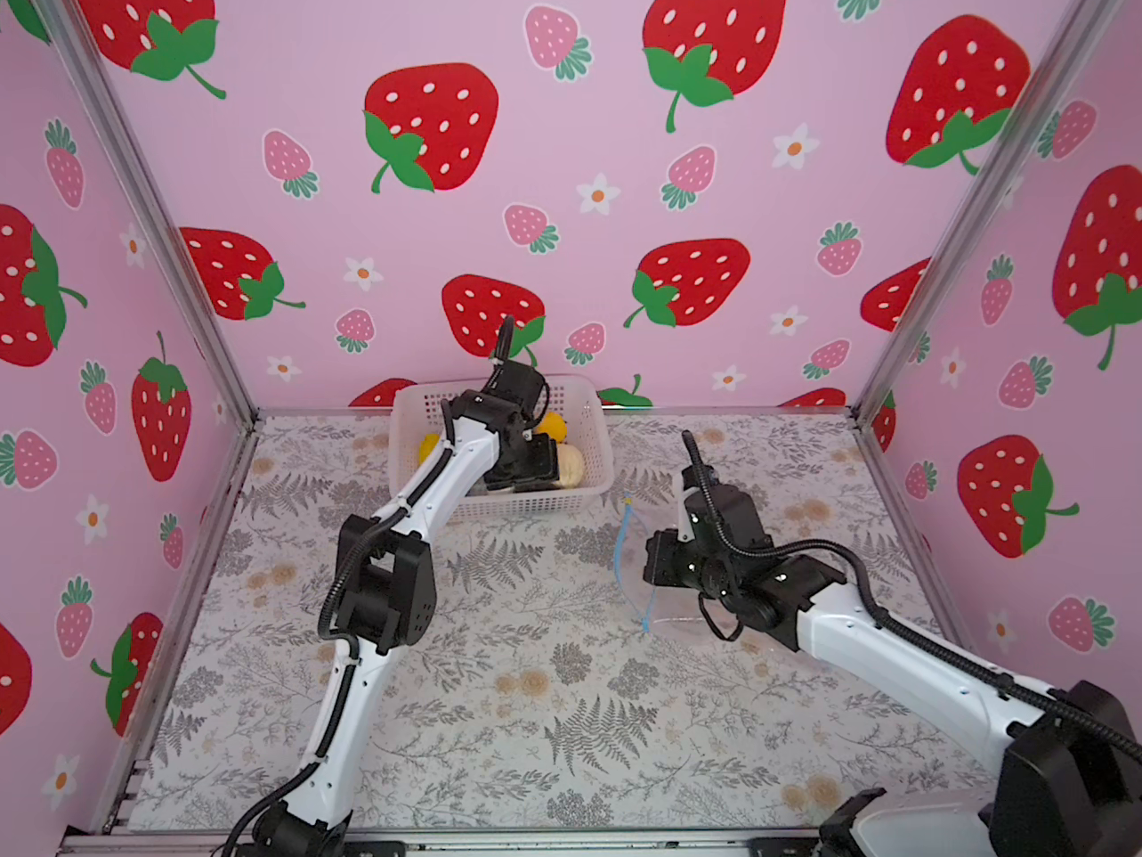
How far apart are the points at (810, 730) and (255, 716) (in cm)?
74.6
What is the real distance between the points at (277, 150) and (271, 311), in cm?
27.6
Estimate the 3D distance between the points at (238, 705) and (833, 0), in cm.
116.8
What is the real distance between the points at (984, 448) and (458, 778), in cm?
87.8
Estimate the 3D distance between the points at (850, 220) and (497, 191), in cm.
54.1
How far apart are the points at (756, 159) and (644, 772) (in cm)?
85.2
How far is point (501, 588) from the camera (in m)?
1.00
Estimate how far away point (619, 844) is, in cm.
79.0
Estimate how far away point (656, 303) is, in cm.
109.8
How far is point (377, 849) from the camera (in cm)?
77.0
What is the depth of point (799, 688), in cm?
90.4
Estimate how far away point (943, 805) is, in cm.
55.0
